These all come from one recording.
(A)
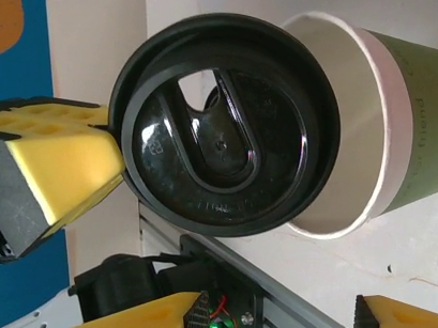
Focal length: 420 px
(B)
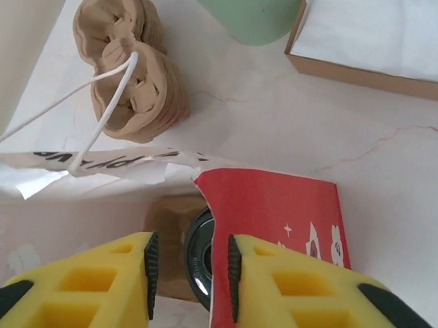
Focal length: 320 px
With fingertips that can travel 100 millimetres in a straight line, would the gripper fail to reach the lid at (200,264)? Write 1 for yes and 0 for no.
1

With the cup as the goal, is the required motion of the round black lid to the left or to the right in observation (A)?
Right.

